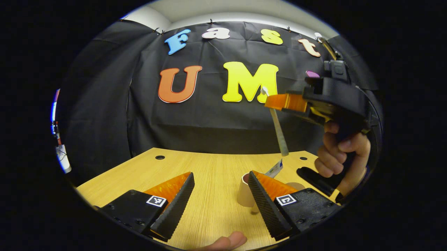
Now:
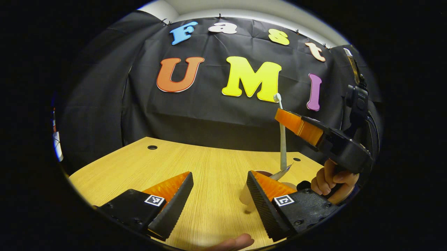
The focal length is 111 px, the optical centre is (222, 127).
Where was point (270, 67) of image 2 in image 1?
[267, 69]
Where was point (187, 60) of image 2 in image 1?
[185, 69]
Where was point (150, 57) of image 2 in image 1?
[148, 68]
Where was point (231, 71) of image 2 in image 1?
[229, 77]
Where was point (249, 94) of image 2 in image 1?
[249, 99]
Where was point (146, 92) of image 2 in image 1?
[149, 104]
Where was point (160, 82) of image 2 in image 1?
[161, 94]
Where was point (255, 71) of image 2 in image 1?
[252, 74]
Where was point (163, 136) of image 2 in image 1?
[170, 147]
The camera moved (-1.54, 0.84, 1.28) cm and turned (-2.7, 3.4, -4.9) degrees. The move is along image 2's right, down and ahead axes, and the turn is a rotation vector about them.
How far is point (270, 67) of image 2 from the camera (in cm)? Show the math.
In image 1: (267, 69)
Lens distortion: too large to triangulate
Depth by eye ≈ 51.9 cm
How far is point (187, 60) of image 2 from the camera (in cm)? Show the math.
In image 1: (185, 69)
Lens distortion: too large to triangulate
Depth by eye ≈ 52.8 cm
